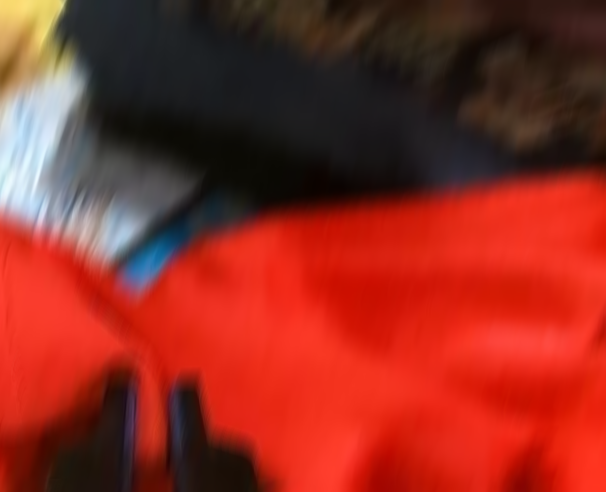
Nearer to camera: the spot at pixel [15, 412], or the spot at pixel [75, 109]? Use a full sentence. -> In the depth comparison of the spot at pixel [15, 412] and the spot at pixel [75, 109], the closer one is the spot at pixel [15, 412].
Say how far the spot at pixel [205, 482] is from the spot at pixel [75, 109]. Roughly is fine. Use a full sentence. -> The vector from the spot at pixel [205, 482] to the spot at pixel [75, 109] has a length of 21 centimetres.
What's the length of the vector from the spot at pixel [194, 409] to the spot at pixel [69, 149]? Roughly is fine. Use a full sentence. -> The vector from the spot at pixel [194, 409] to the spot at pixel [69, 149] has a length of 17 centimetres.
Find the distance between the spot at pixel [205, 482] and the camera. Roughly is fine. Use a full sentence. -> From where the picture was taken, the spot at pixel [205, 482] is about 8 centimetres away.
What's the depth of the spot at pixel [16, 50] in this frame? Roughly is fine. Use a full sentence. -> Judging by eye, the spot at pixel [16, 50] is 25 centimetres from the camera.
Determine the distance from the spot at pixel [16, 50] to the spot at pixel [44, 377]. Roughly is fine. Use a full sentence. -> The spot at pixel [16, 50] and the spot at pixel [44, 377] are 22 centimetres apart.
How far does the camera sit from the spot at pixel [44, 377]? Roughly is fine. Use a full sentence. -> Along the camera's viewing axis, the spot at pixel [44, 377] is 11 centimetres out.
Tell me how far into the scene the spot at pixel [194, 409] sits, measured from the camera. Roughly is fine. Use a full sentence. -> The camera sees the spot at pixel [194, 409] at a depth of 10 centimetres.
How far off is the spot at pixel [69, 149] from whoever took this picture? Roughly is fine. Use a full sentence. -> In camera coordinates, the spot at pixel [69, 149] has a depth of 23 centimetres.
